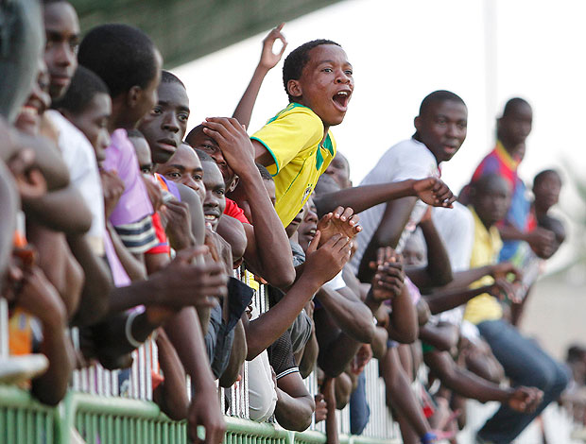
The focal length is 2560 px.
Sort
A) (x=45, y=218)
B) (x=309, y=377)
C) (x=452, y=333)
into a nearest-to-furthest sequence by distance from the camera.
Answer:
(x=45, y=218), (x=309, y=377), (x=452, y=333)

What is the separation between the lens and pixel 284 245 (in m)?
10.7

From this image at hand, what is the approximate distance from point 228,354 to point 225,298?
0.77 feet

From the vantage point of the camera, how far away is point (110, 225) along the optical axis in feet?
25.2

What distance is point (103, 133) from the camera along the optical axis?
7516 mm

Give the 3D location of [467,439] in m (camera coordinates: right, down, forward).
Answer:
(1.60, 2.00, 23.48)

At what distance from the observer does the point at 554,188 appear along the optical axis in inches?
945

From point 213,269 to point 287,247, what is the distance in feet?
12.4

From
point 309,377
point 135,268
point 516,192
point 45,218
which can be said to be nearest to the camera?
point 45,218

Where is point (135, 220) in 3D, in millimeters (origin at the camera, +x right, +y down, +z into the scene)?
(-491, -4, 7980)

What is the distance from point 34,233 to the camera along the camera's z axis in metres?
6.57

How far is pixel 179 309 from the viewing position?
7152mm

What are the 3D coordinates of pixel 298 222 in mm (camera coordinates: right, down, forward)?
(26, 2, 12703)

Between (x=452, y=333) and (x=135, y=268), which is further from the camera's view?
(x=452, y=333)

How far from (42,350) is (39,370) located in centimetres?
56

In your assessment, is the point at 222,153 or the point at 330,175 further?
the point at 330,175

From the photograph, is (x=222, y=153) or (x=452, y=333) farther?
(x=452, y=333)

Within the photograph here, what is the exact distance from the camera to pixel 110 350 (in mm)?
7613

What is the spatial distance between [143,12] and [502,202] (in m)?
18.4

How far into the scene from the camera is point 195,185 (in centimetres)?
1000

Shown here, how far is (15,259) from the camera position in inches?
239

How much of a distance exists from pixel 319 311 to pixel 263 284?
6.31 feet

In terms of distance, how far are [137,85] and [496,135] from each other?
1426 cm
